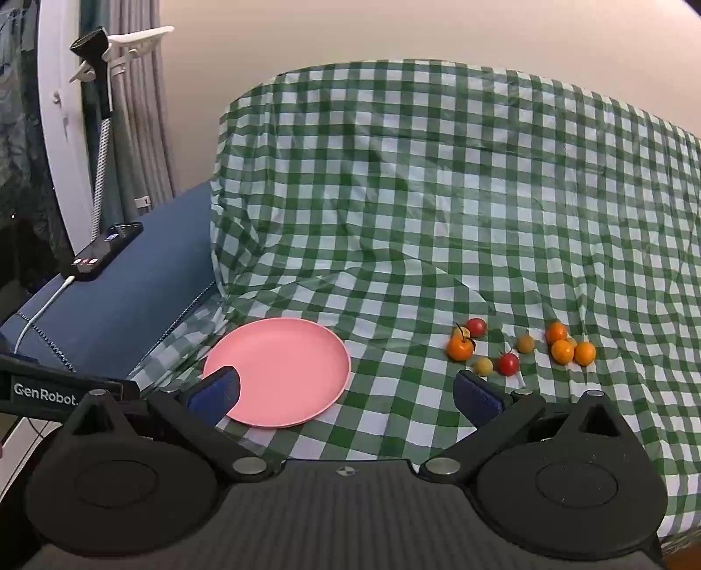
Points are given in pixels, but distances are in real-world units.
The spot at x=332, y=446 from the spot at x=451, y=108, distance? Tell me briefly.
68 centimeters
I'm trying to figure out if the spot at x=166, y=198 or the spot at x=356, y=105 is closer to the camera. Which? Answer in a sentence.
The spot at x=356, y=105 is the nearer one.
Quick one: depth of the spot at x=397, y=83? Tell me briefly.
About 61 centimeters from the camera.
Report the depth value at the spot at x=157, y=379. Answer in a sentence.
I'd estimate 37 centimeters.
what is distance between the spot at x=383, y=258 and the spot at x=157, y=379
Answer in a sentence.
That's roughly 46 centimeters.
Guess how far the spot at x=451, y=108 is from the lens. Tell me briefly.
Maybe 61 centimeters.
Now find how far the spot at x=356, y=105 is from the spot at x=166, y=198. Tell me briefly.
Estimated: 75 centimeters.
